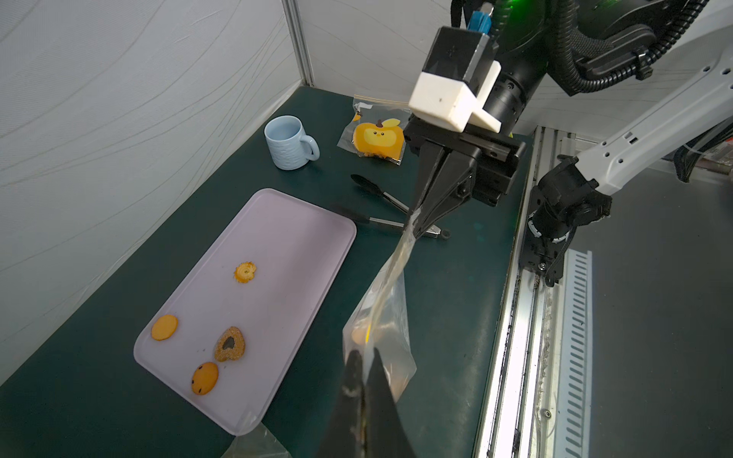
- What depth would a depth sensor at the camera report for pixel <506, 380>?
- 39.0 cm
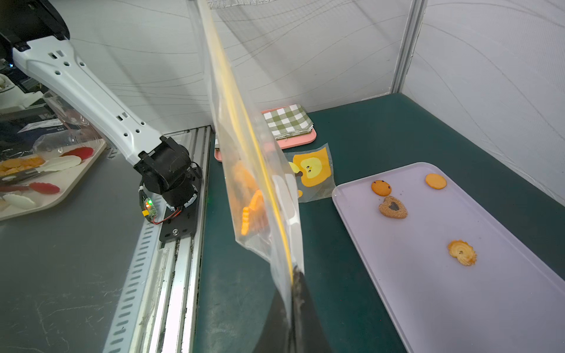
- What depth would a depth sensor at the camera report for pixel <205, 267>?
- 37.2 cm
